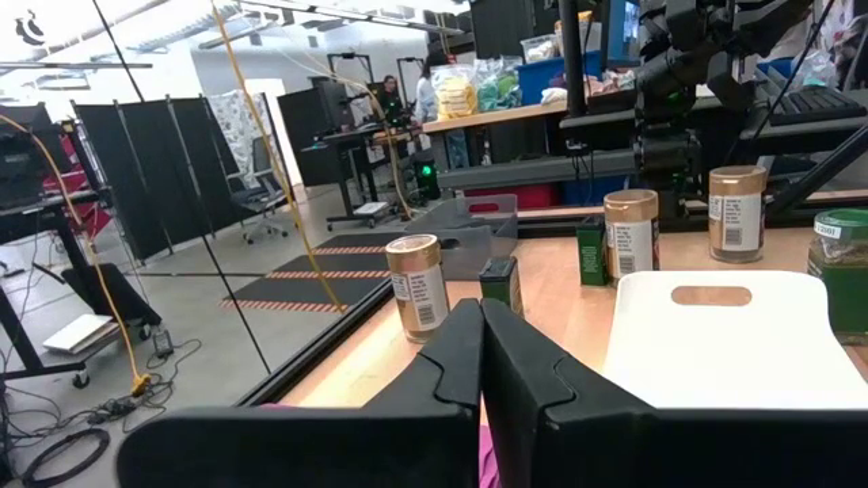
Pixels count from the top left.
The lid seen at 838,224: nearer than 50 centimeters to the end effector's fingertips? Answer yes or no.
Yes
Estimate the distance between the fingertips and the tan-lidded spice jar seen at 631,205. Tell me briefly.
Around 43.4 centimeters to the tan-lidded spice jar seen at 631,205.
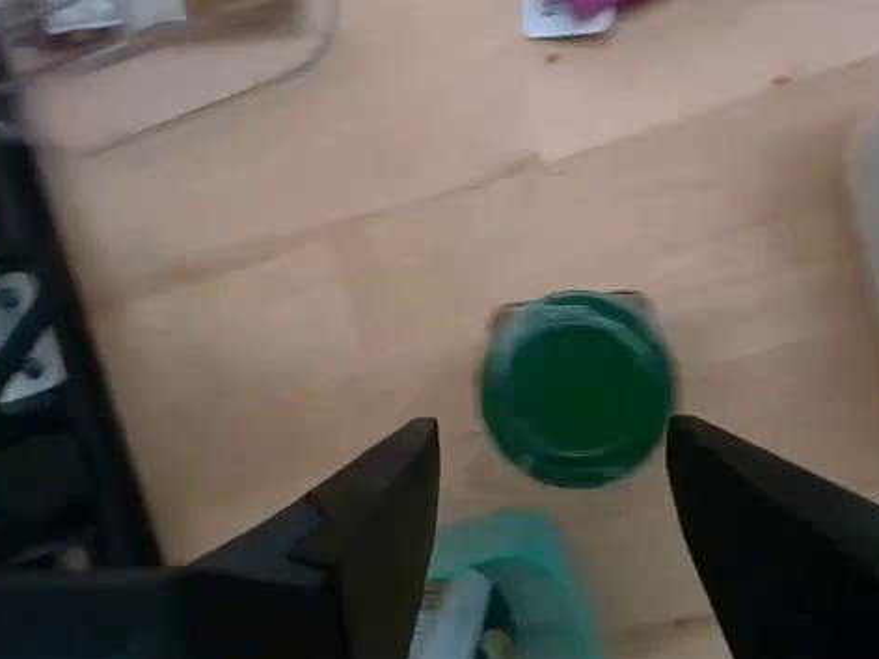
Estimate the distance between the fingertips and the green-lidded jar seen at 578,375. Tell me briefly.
Around 3.0 centimeters to the green-lidded jar seen at 578,375.
